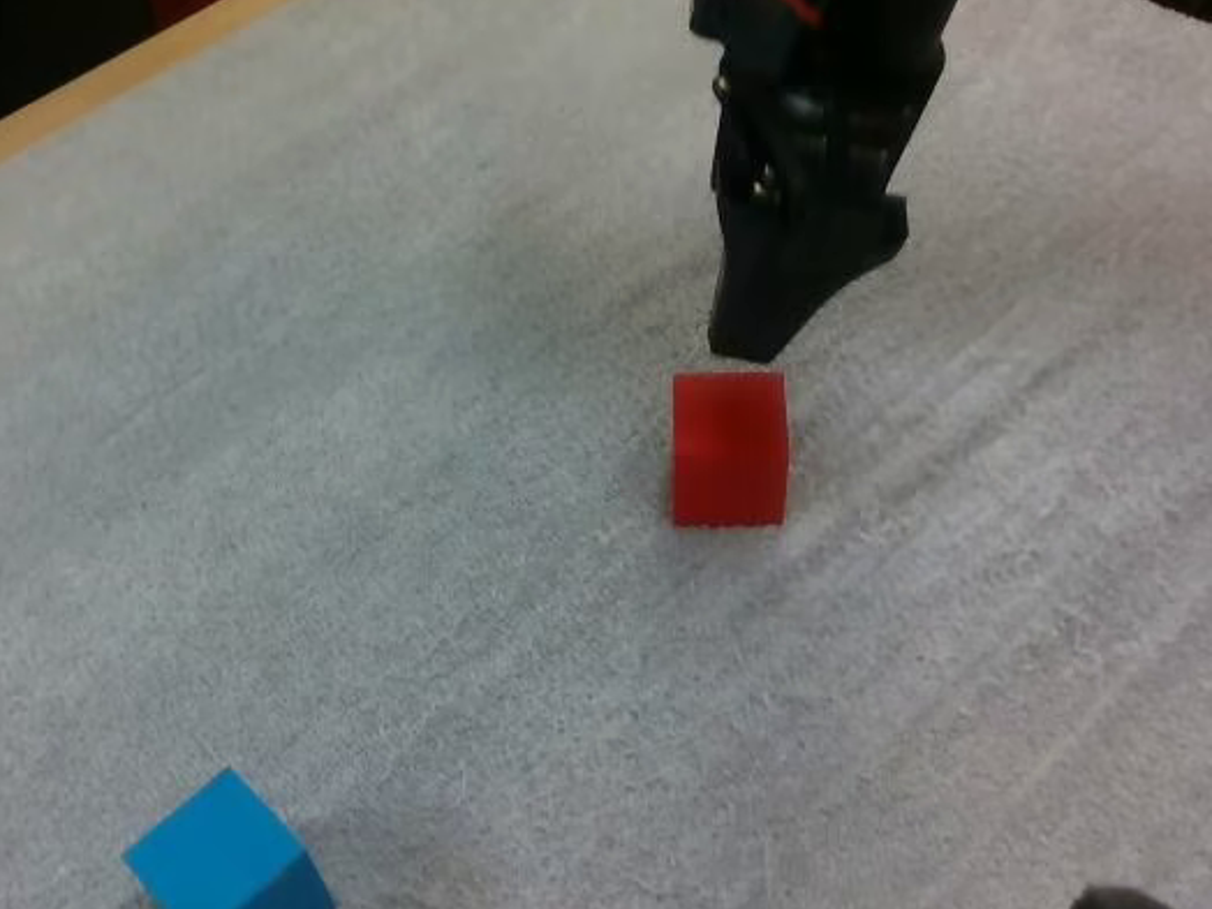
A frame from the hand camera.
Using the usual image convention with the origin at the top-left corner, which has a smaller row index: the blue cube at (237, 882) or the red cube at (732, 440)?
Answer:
the red cube
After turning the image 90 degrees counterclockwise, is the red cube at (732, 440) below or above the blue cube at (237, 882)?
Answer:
above
